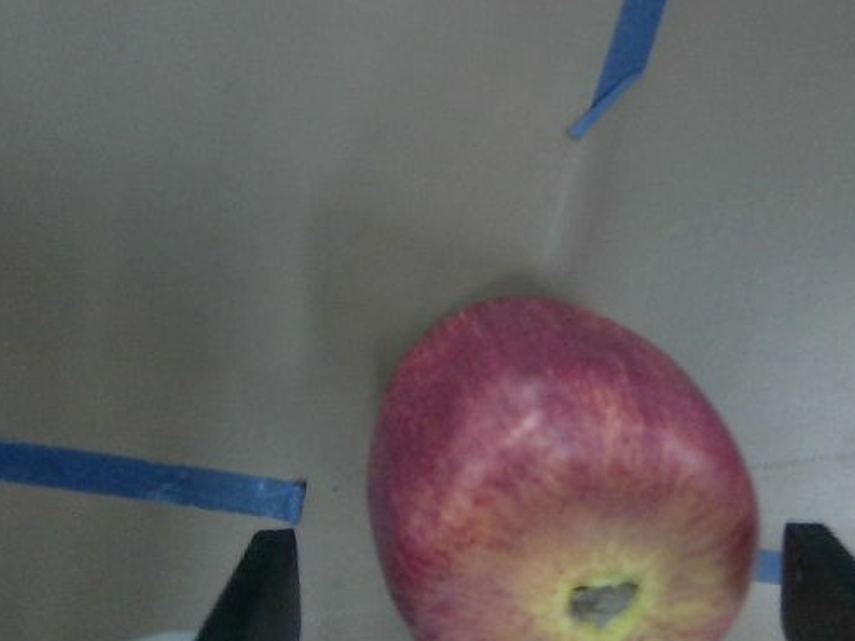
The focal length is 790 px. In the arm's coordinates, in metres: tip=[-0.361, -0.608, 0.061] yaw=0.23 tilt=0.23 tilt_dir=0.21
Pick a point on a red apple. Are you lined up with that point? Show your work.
Red apple: at (549, 517)
Where the gripper would land: (532, 539)
Gap right in the image ≈ 0.004 m
Gap up in the image ≈ 0.004 m
Image right, in the arm's axes = (cos(yaw), sin(yaw)) = (cos(0.23), sin(0.23)) = (0.974, 0.228)
Image up, in the arm's axes = (-sin(yaw), cos(yaw)) = (-0.228, 0.974)
Move = gap right × image right + gap up × image up = 0.004 × (0.974, 0.228) + 0.004 × (-0.228, 0.974) = (0.003, 0.005) m
Target = tip + move = (-0.361, -0.608) + (0.003, 0.005) = (-0.358, -0.603) m
Distance to move = √(0.003² + 0.005²) = 0.006 m
Lined up (within 0.02 m)? 0.006 < 0.02, so yes
